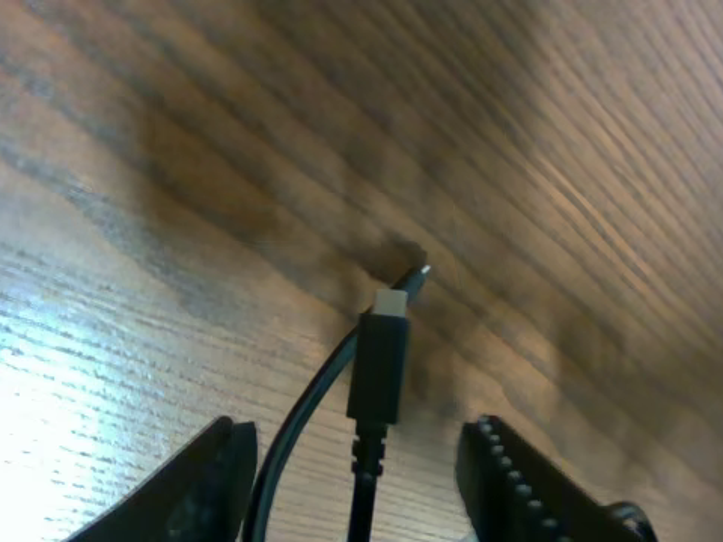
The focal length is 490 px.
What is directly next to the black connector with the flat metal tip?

A thin, curved black cord

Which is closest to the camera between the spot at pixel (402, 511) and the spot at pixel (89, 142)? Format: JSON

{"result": "spot at pixel (89, 142)"}

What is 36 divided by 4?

36 divided by 4 is 9.

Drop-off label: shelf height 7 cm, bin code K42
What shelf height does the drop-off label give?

The label gives a shelf height of 7 cm.

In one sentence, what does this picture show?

It shows a black cable connector and a second black cord between two dark gripper fingers, over a wood-grain surface.

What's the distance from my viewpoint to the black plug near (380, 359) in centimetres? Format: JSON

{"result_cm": 10.0}

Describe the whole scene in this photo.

A black cable with a slim metal-tipped connector is seen close up above a brown wood-grain surface, with another thin black cord running beside it. Two dark gripper fingers reach in from the bottom edge. Bright light reflects off the surface at the lower left.

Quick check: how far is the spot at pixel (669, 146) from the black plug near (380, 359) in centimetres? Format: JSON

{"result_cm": 15.4}

